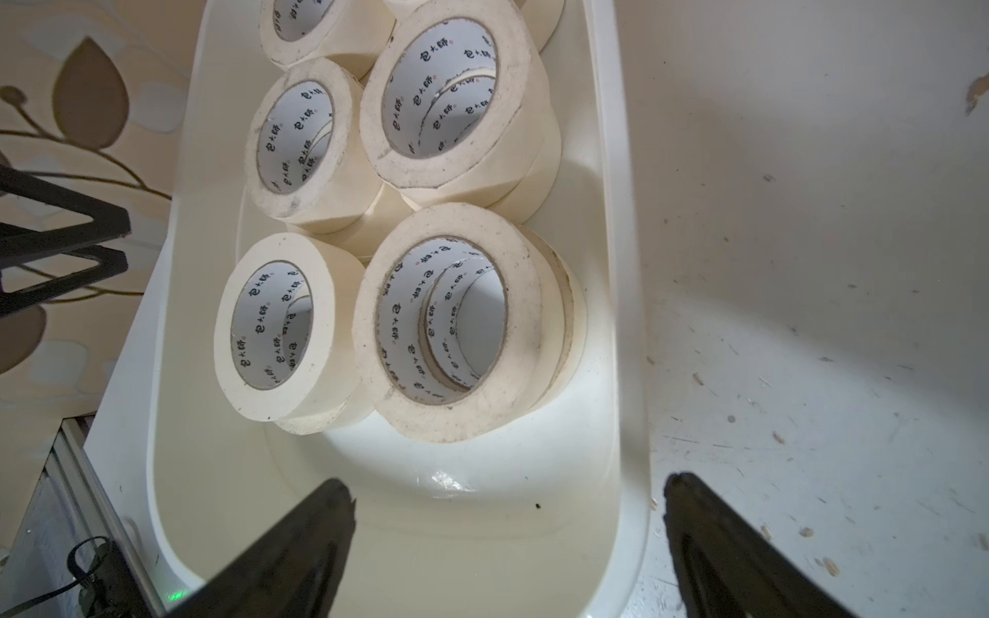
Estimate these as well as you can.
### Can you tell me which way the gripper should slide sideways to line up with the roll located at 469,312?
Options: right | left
left

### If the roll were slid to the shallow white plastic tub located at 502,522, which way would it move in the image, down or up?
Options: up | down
down

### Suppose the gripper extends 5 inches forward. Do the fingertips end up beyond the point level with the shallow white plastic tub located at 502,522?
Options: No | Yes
Yes

